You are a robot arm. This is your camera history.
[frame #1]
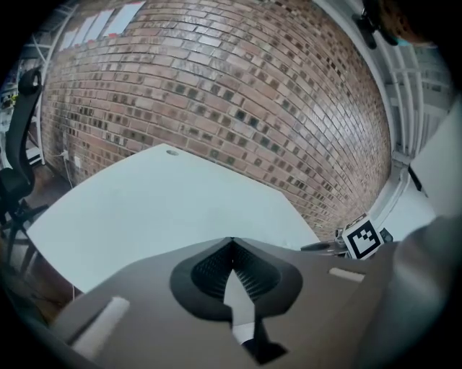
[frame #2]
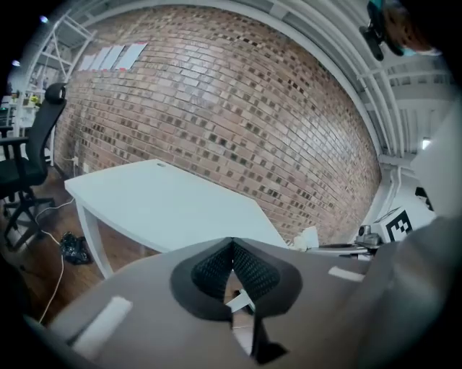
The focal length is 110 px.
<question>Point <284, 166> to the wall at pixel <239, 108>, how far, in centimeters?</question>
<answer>Point <284, 166> and the wall at pixel <239, 108> are 55.4 cm apart.</answer>
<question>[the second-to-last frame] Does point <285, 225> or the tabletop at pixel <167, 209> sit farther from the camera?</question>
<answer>Measured from the camera, the farther of point <285, 225> and the tabletop at pixel <167, 209> is point <285, 225>.</answer>
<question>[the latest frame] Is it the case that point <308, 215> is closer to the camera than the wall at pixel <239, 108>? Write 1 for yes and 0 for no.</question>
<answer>0</answer>
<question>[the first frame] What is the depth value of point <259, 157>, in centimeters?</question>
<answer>The distance from the camera to point <259, 157> is 61.3 cm.</answer>
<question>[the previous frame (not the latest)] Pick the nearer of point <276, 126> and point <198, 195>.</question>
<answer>When point <276, 126> and point <198, 195> are compared by distance to the camera, the closer is point <198, 195>.</answer>
